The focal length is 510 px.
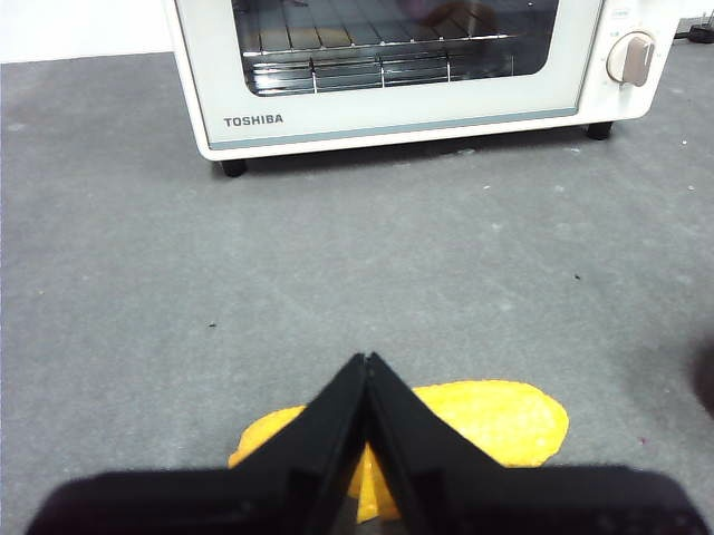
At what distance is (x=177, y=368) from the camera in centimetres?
26.6

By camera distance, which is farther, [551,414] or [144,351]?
[144,351]

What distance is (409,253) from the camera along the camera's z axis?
33.6 centimetres

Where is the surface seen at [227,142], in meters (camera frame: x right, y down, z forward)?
(-0.104, -0.095, 0.379)

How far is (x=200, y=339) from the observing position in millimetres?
281

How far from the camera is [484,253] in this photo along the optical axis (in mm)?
334

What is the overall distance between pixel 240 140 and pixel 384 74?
4.62 inches

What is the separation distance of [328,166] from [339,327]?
0.19m

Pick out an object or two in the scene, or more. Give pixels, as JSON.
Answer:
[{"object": "wire rack", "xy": [379, 69]}]

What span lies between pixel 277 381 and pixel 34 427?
4.49 inches

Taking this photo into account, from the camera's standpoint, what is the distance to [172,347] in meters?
0.28

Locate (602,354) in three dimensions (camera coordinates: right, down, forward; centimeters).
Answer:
(12.4, 4.5, 26.7)

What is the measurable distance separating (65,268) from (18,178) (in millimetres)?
149

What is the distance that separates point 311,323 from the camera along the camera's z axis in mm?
288

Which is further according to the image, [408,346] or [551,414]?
[408,346]

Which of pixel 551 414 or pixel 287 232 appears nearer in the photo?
pixel 551 414

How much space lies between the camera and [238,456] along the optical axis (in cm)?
18.8

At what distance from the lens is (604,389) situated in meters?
0.25
